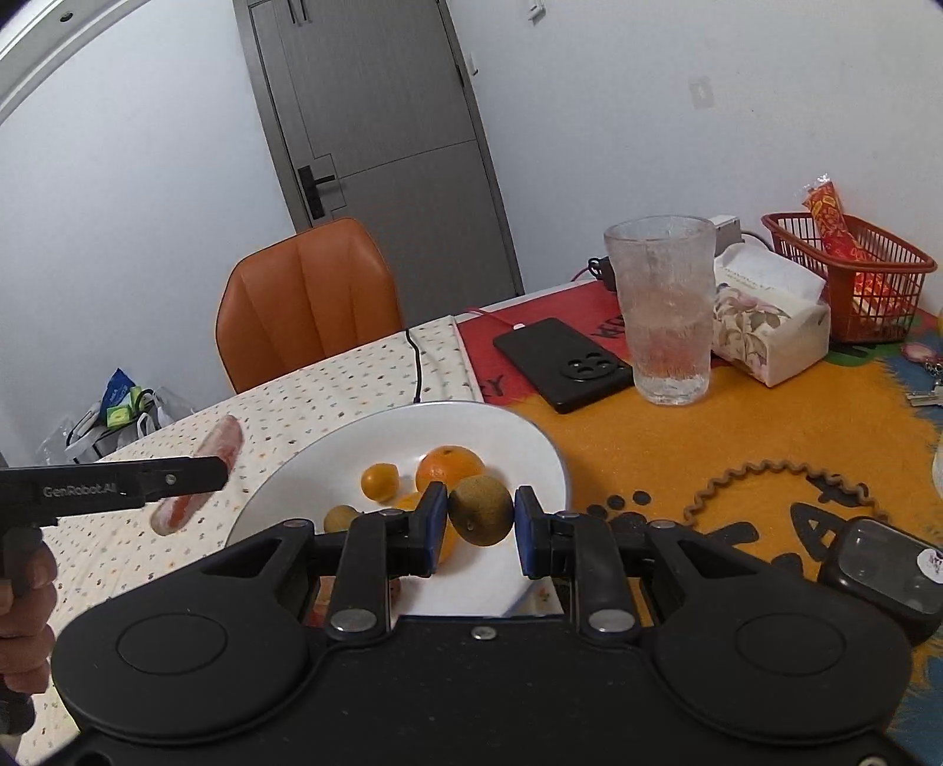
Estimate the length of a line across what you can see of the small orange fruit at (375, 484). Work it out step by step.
Actual span ~ 2.6 cm
Opposite edges: (360, 484), (399, 484)
Span in pixels = 399 - 360 = 39 px
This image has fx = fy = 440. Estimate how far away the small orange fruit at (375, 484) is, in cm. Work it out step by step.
Depth = focal length * actual span / span in pixels = 440 * 2.6 / 39 = 29.3 cm
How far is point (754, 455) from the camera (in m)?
0.238
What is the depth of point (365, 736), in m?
0.035
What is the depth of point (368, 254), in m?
0.919
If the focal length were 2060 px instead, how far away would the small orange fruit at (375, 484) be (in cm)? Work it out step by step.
Depth = focal length * actual span / span in pixels = 2060 * 2.6 / 39 = 137.3 cm
